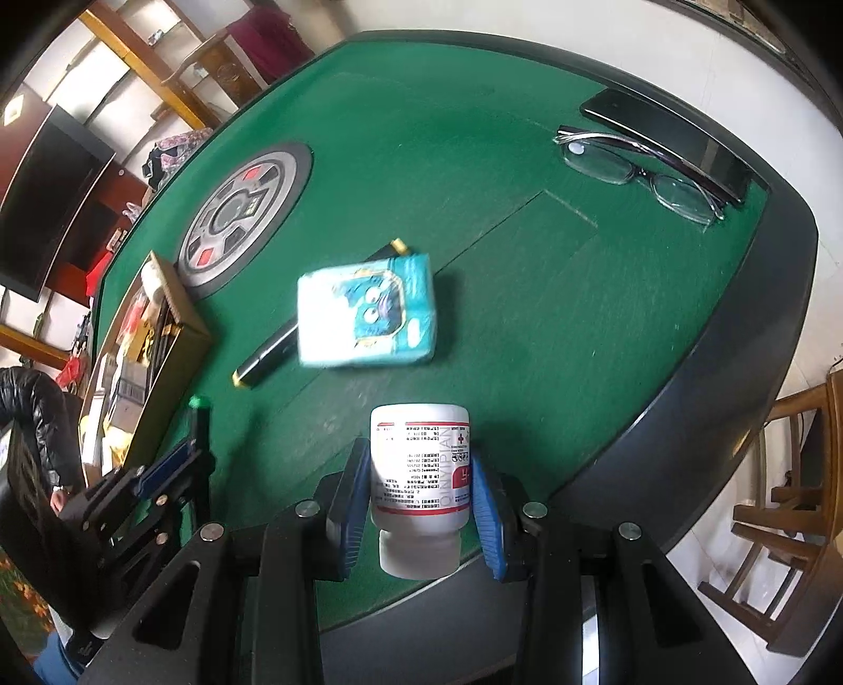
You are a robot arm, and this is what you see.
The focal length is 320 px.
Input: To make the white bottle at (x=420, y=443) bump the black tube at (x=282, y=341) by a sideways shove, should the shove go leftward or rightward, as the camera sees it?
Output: leftward
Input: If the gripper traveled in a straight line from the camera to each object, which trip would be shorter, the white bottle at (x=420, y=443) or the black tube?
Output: the white bottle
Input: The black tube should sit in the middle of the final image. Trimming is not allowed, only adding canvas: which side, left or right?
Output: left
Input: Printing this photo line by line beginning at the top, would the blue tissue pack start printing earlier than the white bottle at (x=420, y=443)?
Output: yes
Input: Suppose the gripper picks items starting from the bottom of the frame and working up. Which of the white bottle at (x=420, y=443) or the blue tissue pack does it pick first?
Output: the white bottle
